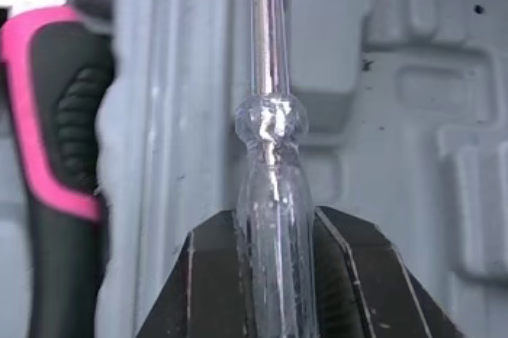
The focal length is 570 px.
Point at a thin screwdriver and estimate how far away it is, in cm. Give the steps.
Location: (272, 202)
Edge pixels: (239, 203), (311, 197)
Size in pixels = √((311 - 239)² + (203 - 197)²) = 72 px
Physical size ≈ 1.3 cm
Depth = focal length · physical size / size in pixels = 570 · 1.3 / 72 = 10.3 cm
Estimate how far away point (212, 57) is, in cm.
11.4
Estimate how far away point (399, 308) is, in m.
0.067
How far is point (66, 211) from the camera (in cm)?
10.3
